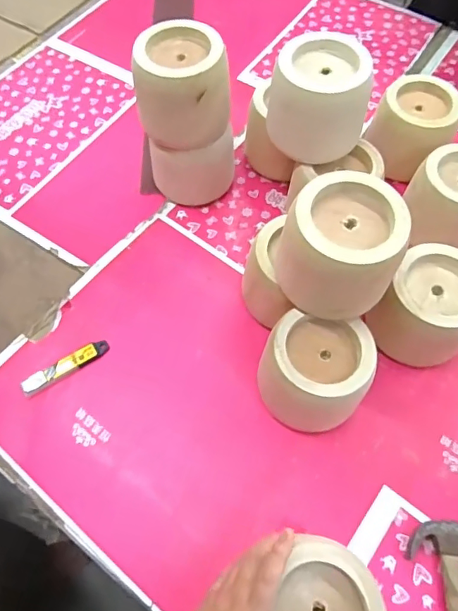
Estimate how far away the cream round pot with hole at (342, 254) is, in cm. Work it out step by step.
Edges: (342, 171), (342, 320)
Physical size: about 17.3 cm
Size in pixels = 320 - 171 = 149 px
Focal length: about 500 px
Depth = focal length * physical size / size in pixels = 500 * 17.3 / 149 = 58.1 cm
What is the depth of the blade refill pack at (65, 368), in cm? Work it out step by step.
Edges: (22, 391), (107, 343)
Physical size: about 13.9 cm
Size in pixels = sqrt((107 - 22)^2 + (391 - 343)^2) = 98 px
Depth = focal length * physical size / size in pixels = 500 * 13.9 / 98 = 70.9 cm
